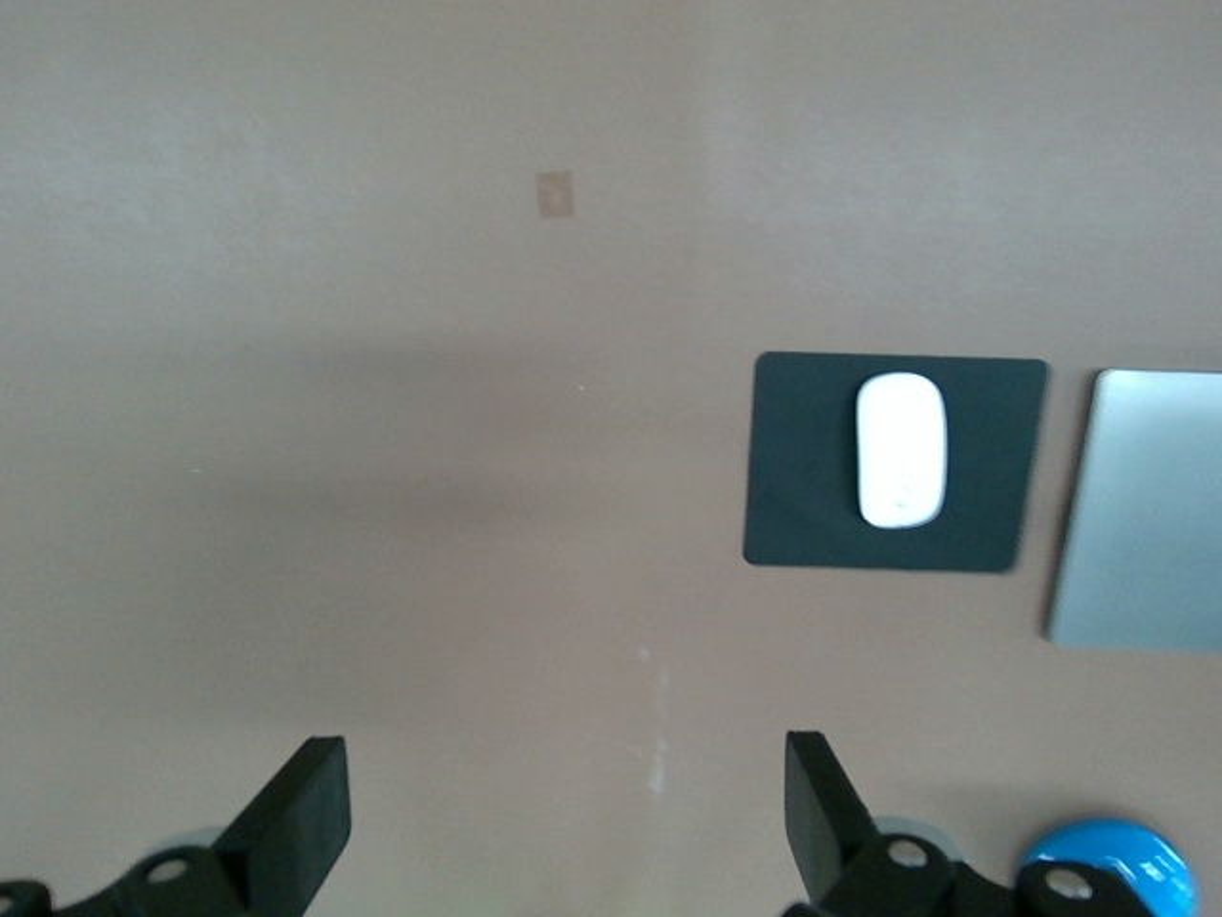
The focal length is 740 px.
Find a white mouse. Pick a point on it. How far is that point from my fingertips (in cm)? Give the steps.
Where the fingertips would meet: at (570, 746), depth ~ 16.4 cm
White mouse: at (902, 409), depth ~ 51.5 cm
Forward = object depth - fingertip depth = 51.5 - 16.4 = 35.1 cm
Right of the fingertips ~ 20.9 cm
Down from the fingertips ~ -10.2 cm
Total distance = sqrt(forward**2 + right**2 + down**2) = sqrt(35.1**2 + 20.9**2 + (-10.2)**2) = 42.1 cm
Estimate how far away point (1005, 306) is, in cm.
50.6
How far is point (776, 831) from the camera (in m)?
0.64
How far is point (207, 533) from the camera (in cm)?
58.3
